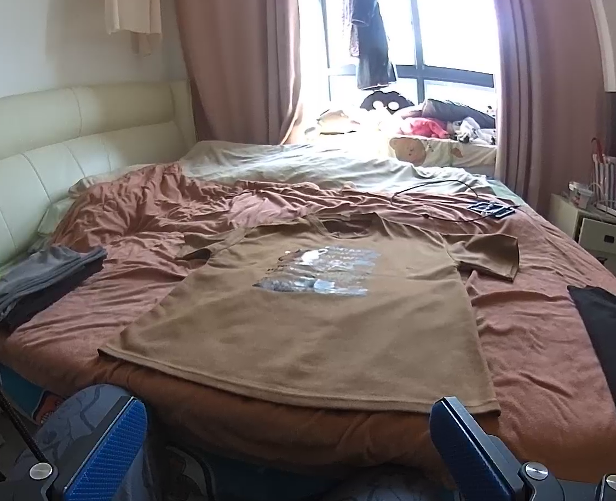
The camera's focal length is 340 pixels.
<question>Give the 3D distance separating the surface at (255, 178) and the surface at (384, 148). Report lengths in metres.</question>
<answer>About 0.958m.</answer>
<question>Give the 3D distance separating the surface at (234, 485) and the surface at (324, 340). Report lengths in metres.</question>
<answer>About 0.239m.</answer>
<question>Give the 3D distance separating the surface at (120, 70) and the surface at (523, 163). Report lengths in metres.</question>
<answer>About 2.228m.</answer>
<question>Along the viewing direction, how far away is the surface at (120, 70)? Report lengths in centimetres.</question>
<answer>About 154.5cm.</answer>
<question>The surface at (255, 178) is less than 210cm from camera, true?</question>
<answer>Yep.</answer>
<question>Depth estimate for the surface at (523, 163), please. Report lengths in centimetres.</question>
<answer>About 164.3cm.</answer>
